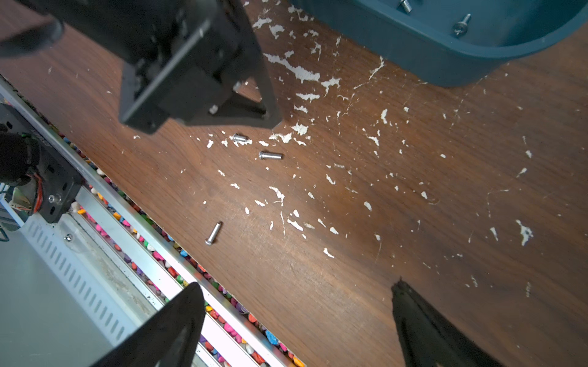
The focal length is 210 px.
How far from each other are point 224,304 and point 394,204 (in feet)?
0.649

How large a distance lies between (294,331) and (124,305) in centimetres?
20.1

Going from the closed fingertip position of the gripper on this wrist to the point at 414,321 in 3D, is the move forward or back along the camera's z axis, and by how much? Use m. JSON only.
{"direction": "back", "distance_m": 0.020}

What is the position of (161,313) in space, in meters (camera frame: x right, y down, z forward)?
(-0.048, 0.046, 0.075)

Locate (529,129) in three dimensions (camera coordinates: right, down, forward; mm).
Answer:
(188, -36, 165)

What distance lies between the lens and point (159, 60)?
8.6 centimetres

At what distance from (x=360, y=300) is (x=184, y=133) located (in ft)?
0.813

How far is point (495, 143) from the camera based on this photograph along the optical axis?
170 mm

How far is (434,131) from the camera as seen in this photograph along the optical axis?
0.181 meters

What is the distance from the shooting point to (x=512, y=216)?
0.541 ft

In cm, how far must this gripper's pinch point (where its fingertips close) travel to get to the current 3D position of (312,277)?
11.1

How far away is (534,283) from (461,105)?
14.3 centimetres

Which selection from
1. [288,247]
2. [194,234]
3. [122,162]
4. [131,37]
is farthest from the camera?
[122,162]

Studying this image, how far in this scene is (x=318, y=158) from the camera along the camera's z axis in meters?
0.203

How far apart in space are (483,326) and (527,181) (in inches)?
4.48

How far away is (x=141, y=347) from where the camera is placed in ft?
0.208

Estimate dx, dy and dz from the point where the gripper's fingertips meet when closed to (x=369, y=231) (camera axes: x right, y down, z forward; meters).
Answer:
(0.067, -0.005, 0.093)

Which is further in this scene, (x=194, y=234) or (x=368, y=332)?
(x=194, y=234)

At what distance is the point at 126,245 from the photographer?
247 mm

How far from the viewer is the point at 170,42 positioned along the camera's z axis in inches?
3.41

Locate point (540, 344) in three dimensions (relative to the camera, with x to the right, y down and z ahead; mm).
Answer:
(187, 119, 157)

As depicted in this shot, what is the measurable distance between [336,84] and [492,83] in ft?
0.424

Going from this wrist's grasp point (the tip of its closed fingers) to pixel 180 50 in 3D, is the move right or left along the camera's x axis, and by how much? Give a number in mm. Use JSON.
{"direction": "left", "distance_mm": 46}

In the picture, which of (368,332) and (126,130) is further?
(126,130)

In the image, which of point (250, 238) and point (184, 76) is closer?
point (184, 76)

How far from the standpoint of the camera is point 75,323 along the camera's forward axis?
251 mm

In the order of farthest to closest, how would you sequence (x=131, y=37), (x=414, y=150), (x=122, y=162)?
(x=122, y=162) > (x=414, y=150) > (x=131, y=37)
